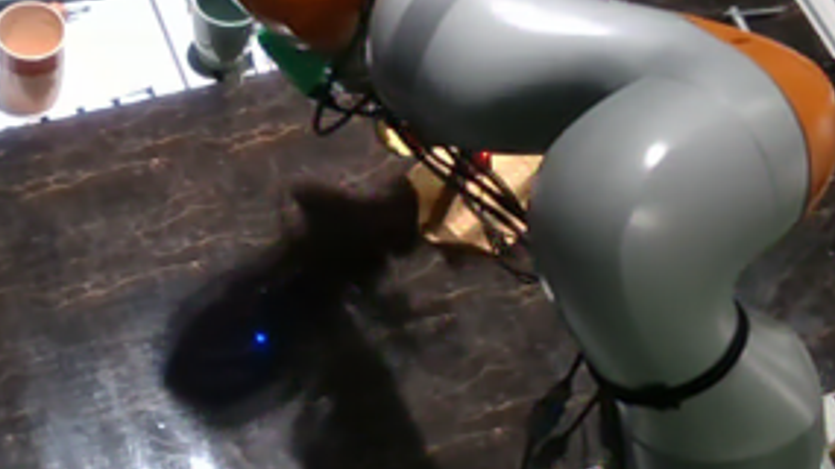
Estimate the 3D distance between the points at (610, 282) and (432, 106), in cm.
20.6
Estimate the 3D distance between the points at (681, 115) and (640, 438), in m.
0.23
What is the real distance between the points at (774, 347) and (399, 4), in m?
0.34
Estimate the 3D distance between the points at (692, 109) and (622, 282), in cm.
11.3
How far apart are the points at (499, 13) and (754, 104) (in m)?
0.19
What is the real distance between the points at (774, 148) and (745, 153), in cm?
2.1
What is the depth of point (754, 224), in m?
0.79
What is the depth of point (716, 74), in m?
0.81
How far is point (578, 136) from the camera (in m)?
0.82
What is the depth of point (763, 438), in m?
0.87
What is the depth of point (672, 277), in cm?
78.4
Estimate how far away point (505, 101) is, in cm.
90.0
